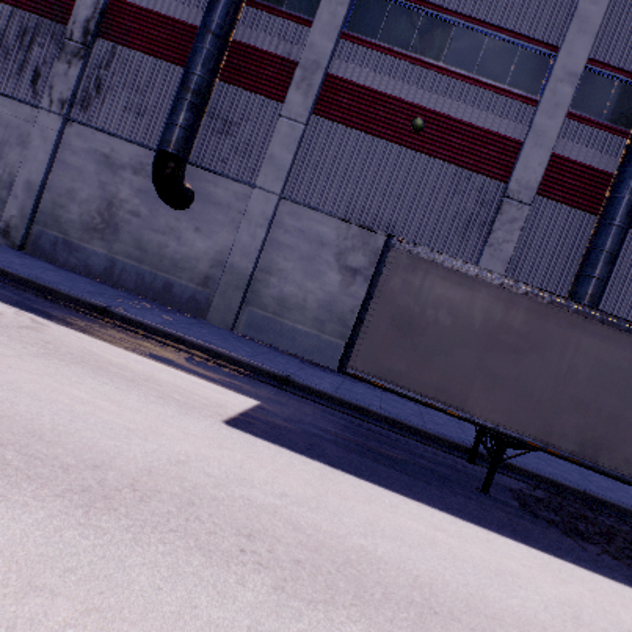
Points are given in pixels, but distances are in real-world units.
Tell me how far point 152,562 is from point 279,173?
14.9m

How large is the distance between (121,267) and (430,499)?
14326 millimetres

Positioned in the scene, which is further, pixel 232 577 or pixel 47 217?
pixel 47 217

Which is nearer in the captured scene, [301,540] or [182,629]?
[182,629]

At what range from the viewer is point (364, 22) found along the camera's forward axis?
17.4m

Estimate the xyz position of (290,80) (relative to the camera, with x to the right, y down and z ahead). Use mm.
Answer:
(-757, -7986, 17582)

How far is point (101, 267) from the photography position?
18497mm

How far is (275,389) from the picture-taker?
12062 mm

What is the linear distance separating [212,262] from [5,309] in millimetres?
7855

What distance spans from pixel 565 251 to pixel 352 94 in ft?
29.3

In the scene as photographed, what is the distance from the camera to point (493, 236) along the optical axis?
53.3 feet

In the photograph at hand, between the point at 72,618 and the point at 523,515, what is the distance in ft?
25.8

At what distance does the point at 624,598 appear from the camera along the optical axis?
255 inches

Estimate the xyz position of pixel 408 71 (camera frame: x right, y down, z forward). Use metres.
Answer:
(3.19, -8.21, 16.98)

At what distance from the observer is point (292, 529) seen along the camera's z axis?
5.39 m

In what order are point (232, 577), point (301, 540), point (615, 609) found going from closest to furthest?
1. point (232, 577)
2. point (301, 540)
3. point (615, 609)

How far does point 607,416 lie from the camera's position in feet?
28.8

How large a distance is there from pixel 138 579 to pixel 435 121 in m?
16.4

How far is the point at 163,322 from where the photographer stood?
47.3 ft

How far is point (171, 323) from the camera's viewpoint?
1462cm

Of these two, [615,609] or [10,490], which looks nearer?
[10,490]

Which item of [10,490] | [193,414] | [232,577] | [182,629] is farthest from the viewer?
[193,414]

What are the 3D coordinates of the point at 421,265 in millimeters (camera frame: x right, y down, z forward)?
(2047, -948, 9487)
